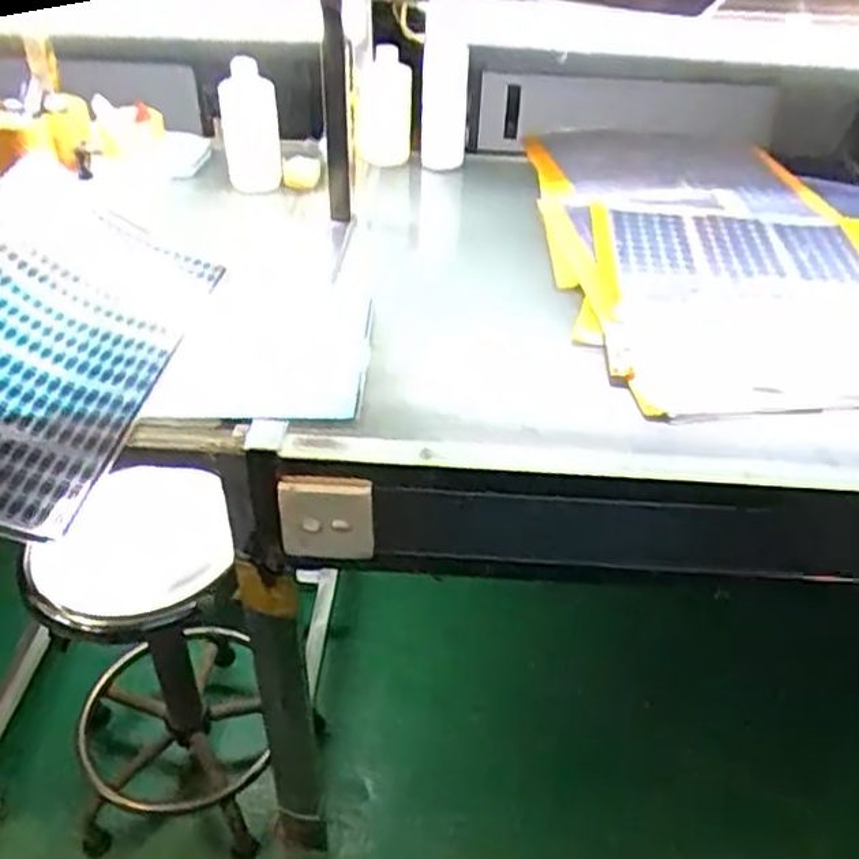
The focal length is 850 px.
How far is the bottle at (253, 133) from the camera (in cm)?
132.9
